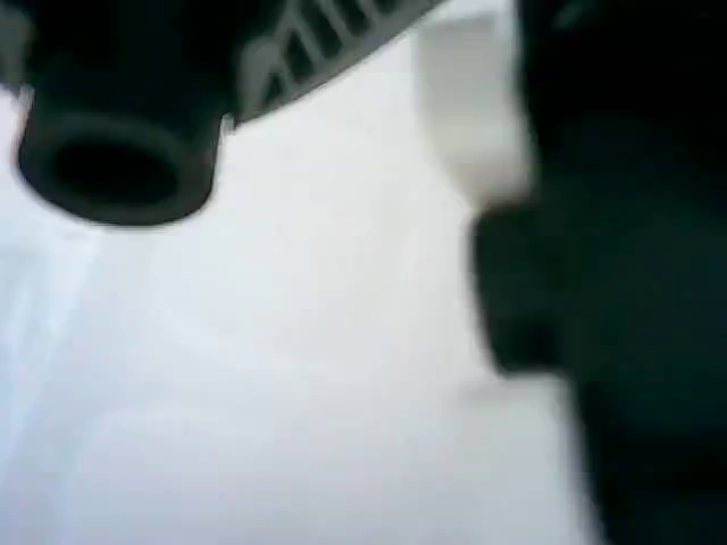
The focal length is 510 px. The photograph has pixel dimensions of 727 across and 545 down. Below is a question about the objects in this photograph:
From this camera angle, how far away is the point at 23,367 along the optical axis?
25.3cm

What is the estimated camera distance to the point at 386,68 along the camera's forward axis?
0.253 m

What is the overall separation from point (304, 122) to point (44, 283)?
0.488 ft

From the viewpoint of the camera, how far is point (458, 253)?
0.259 m

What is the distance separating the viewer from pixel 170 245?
25.5 cm

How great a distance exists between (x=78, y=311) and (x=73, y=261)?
2.5 cm

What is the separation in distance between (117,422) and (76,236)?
0.309 ft

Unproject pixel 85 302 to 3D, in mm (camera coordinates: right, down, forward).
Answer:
(-133, 19, 254)

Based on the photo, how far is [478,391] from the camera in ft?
0.861

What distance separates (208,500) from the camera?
0.261m

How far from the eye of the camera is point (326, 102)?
0.253 m

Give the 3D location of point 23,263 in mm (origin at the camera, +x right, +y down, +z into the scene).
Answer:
(-161, 0, 250)

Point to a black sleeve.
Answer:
(115, 170)

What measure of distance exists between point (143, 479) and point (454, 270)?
188 millimetres

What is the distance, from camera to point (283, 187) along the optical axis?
254mm
